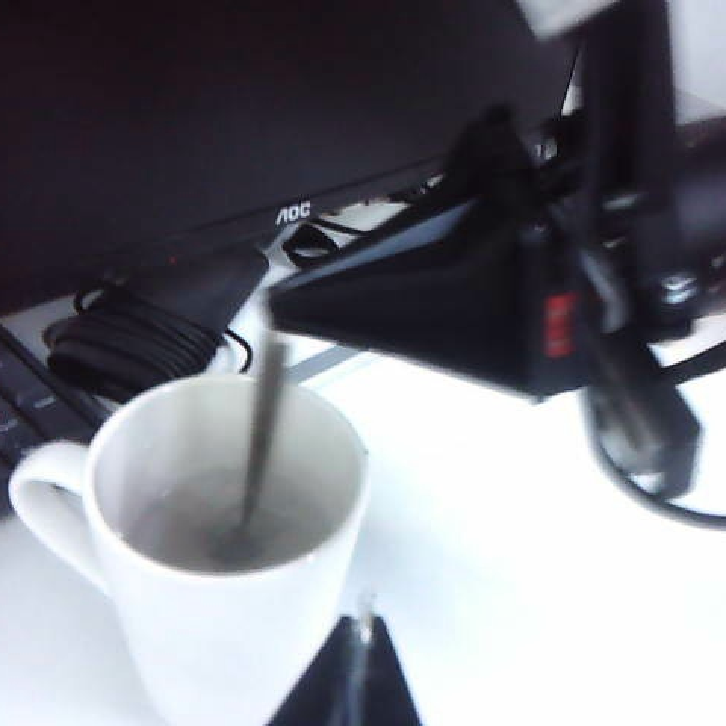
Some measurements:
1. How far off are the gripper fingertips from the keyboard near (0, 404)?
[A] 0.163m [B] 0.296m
B
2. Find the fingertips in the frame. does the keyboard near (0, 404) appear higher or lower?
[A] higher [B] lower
A
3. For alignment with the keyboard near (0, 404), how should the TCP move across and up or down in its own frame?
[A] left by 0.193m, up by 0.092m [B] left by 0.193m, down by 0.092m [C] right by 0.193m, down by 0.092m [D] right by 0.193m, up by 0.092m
B
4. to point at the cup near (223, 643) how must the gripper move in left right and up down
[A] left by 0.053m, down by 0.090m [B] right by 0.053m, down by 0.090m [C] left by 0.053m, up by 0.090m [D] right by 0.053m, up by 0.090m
A
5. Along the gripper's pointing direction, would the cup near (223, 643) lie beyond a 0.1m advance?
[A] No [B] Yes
A
